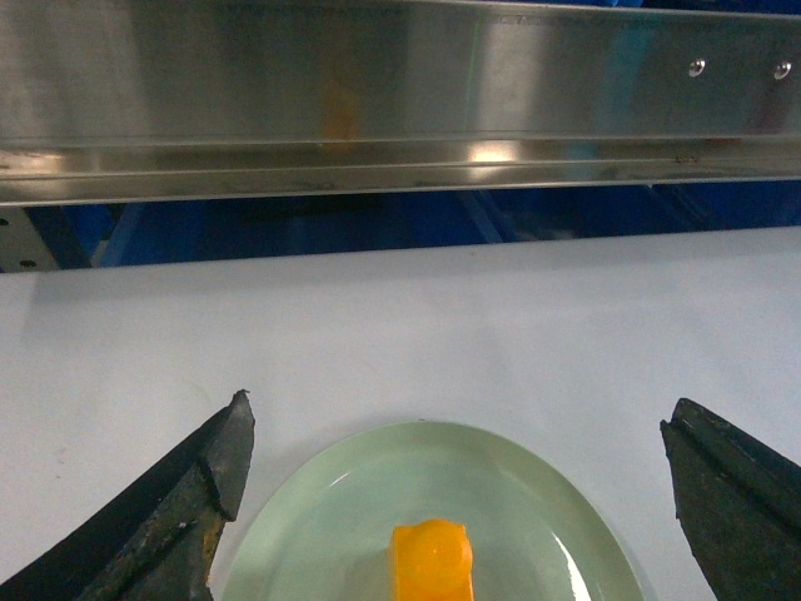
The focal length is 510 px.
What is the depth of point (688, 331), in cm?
36.5
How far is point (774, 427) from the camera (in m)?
0.316
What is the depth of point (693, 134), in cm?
31.6
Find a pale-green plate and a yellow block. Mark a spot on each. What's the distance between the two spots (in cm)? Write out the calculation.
Pale-green plate: at (314, 502), depth ≈ 24.5 cm
Yellow block: at (432, 561), depth ≈ 18.8 cm
Difference across the image ≈ 5.5 cm
Depth difference = 24.5 - 18.8 = 5.7 cm
Total distance = sqrt(difference across the image^2 + depth difference^2) = sqrt(5.5^2 + 5.7^2) = 7.9 cm
